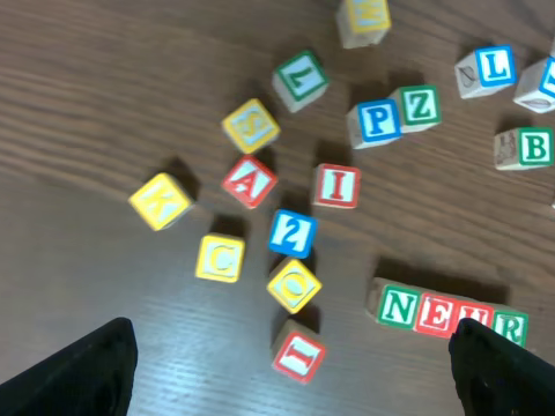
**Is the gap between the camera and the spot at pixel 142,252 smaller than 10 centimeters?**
No.

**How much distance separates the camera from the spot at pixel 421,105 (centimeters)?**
~28.0 centimeters.

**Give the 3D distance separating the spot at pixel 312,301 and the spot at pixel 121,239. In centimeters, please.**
~15.7 centimeters.

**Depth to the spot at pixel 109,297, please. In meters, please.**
~0.291 meters.

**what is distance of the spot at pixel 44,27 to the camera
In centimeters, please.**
~28.9 centimeters.

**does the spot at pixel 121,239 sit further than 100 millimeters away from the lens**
Yes.

